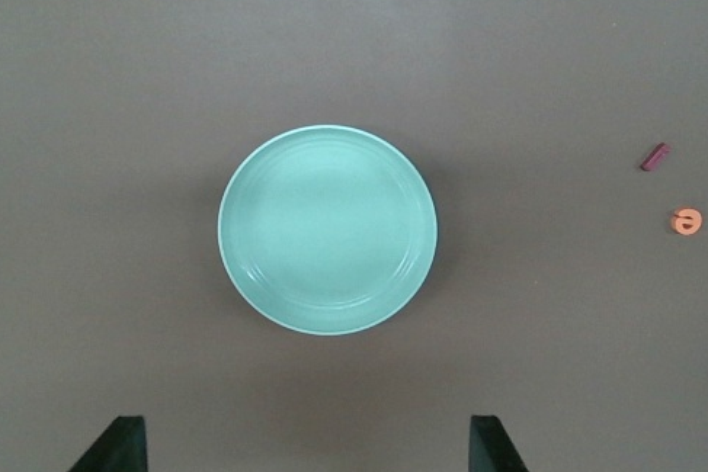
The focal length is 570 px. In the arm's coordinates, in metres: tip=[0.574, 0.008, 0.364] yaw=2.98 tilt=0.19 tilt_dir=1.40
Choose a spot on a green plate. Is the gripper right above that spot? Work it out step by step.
Green plate: at (326, 221)
Going straight down, the gripper lands at: (333, 175)
Offset right in the picture: about -0.008 m
Offset up in the picture: about -0.044 m
Picture right, in the arm's axes = (cos(yaw), sin(yaw)) = (cos(2.98), sin(2.98)) = (-0.987, 0.161)
Picture up, in the arm's axes = (-sin(yaw), cos(yaw)) = (-0.161, -0.987)
Move = offset right * picture right + offset up * picture up = -0.008 * (-0.987, 0.161) + (-0.044) * (-0.161, -0.987) = (0.015, 0.042) m
New position = tip + move = (0.574, 0.008) + (0.015, 0.042) = (0.589, 0.050) m
Length of the move = sqrt(0.015^2 + 0.042^2) = 0.045 m
Lined up (within 0.02 m)? 0.045 >= 0.02, so no
